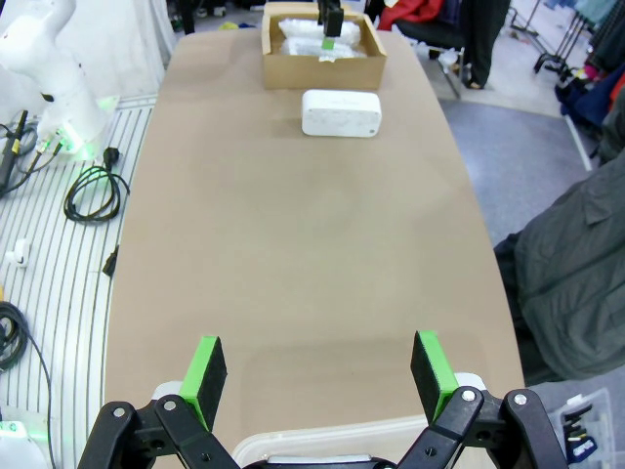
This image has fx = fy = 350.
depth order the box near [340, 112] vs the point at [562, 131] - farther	the point at [562, 131]
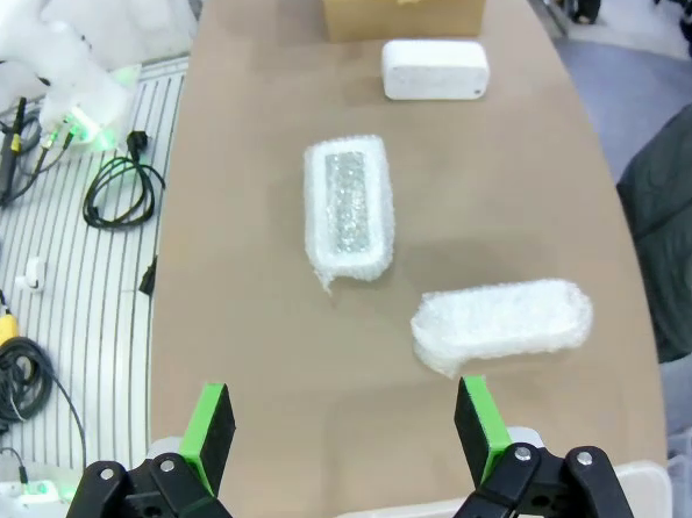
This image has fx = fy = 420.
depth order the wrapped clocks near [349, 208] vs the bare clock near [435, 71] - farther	the bare clock
